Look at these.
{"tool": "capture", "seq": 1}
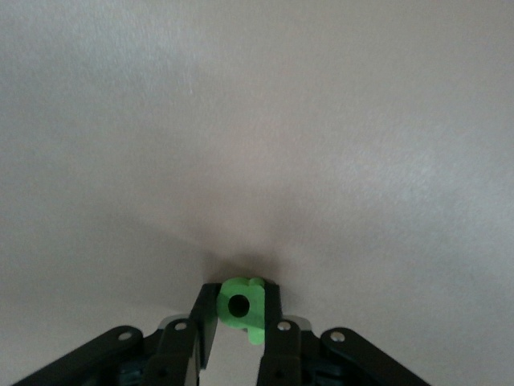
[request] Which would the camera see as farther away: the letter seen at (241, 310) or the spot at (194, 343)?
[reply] The letter seen at (241, 310), it's more distant.
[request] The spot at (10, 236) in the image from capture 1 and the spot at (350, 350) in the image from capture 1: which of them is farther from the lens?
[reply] That would be the spot at (10, 236) in the image from capture 1.
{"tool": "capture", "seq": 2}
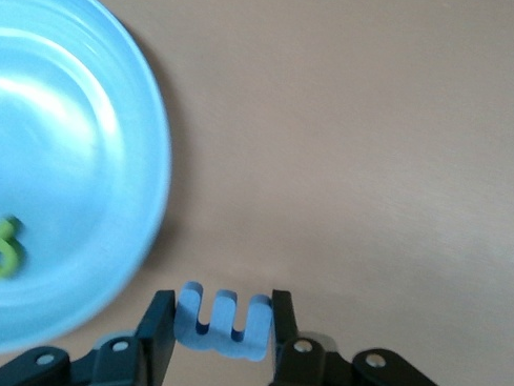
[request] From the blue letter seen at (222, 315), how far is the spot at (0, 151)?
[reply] 6.2 inches or so.
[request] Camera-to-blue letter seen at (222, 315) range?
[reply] The blue letter seen at (222, 315) sits about 6.0 inches away.
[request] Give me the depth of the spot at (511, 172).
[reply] 9.2 inches, roughly.
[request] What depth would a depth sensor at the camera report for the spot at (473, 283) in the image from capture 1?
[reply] The depth is 6.2 inches.
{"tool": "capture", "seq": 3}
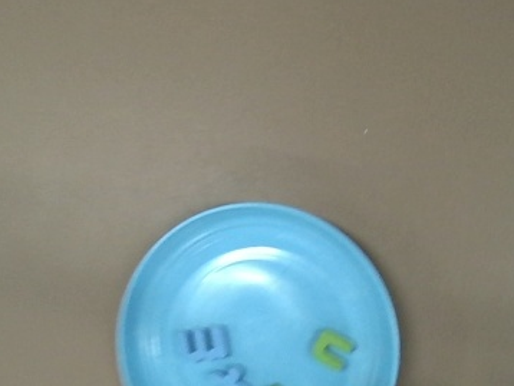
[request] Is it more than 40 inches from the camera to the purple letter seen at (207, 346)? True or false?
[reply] false
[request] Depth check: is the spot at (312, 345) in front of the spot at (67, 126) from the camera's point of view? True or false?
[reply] true
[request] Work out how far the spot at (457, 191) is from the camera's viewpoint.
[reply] Approximately 15.5 inches.
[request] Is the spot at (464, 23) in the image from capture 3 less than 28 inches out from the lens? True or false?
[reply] true
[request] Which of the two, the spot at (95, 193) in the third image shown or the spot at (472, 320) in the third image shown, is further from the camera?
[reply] I think the spot at (95, 193) in the third image shown.
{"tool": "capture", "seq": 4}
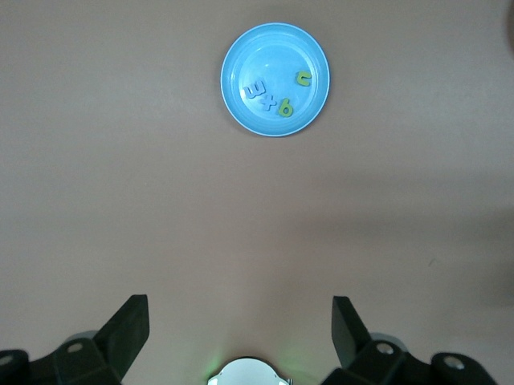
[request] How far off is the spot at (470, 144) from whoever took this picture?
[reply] Roughly 23.8 inches from the viewpoint.
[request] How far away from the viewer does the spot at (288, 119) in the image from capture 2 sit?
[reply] Somewhere near 8.9 inches.
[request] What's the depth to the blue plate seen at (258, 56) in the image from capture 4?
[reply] About 22.7 inches.
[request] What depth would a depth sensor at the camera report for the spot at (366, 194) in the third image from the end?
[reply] Depth: 9.1 inches.
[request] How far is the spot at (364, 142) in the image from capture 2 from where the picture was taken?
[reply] 9.0 inches or so.
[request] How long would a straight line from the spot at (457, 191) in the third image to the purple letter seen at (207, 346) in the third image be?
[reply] 8.3 inches or so.
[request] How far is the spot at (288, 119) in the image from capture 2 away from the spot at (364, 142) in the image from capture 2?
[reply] I get 1.8 inches.
